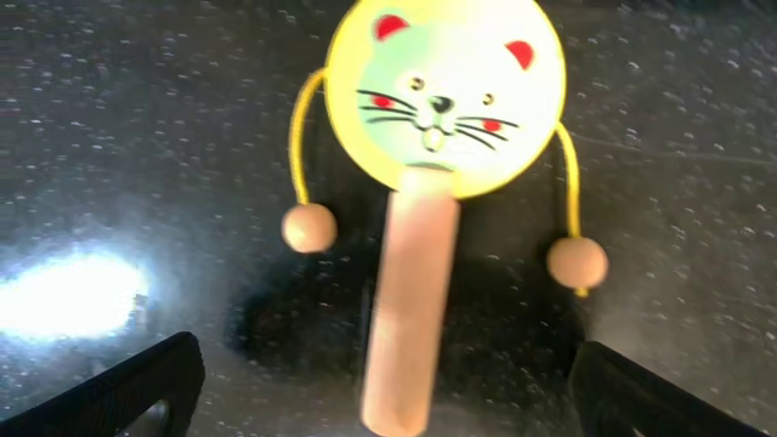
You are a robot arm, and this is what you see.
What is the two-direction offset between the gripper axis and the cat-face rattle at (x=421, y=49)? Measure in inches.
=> 0.2 inches right; 2.7 inches up
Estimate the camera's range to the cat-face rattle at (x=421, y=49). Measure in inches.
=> 2.9 inches
